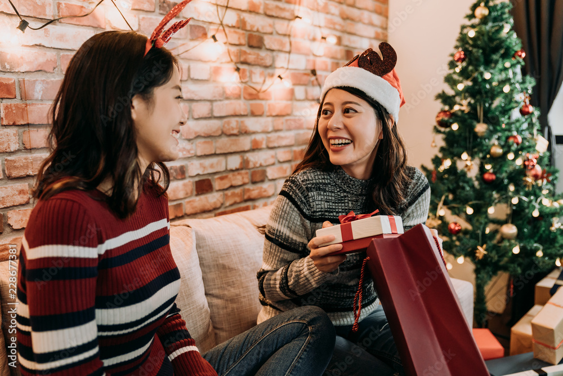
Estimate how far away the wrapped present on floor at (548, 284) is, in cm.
227.3
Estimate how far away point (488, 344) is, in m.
1.977
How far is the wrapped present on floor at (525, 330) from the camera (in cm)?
207.6
